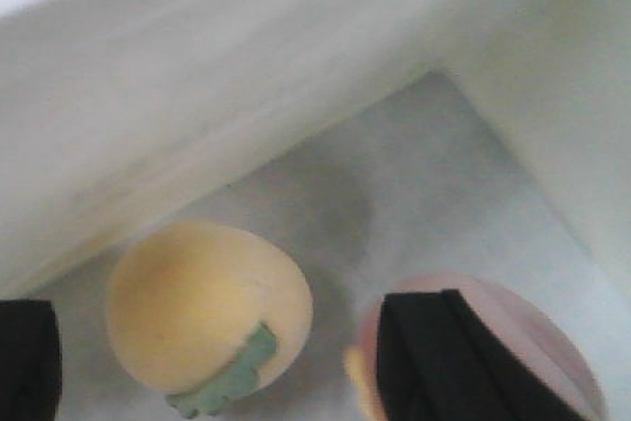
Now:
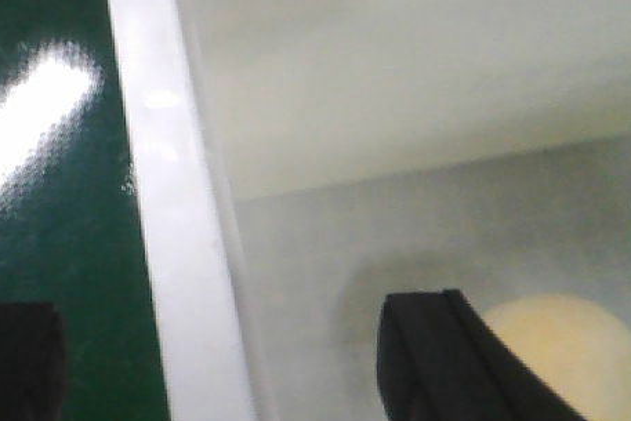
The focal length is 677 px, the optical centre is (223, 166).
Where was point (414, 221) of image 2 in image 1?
[97, 308]
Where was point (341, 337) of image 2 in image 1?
out of view
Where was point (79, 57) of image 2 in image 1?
out of view
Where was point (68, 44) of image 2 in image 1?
out of view
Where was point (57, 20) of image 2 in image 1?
out of view
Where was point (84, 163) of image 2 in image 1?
out of view
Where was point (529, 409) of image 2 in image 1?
on the gripper
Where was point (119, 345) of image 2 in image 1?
out of view
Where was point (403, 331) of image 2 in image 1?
on the gripper
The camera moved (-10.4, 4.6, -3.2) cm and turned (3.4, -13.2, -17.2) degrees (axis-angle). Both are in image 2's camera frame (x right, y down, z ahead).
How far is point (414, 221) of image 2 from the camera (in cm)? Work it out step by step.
Match in image 1: (97, 308)
Lens distortion: small
Corrected for the turn = (97, 308) rotated by (-3.4, 13.2, 17.2) degrees = (210, 326)
Shift in x = 210 − 414 = -204 px
Pixels from centre = 210 − 223 = -13 px
Depth = (focal length × move right − pixels from centre × move ahead) / shift = (677 × (-10.4) − (-13) × (-3.2)) / (-204) = (-7040.8 − 41.6) / (-204) = -7082.4 / (-204) = 34.7 cm
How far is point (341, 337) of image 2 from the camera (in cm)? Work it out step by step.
Match in image 1: out of view, so can't triangulate
Estimated depth ≈ 32.1 cm
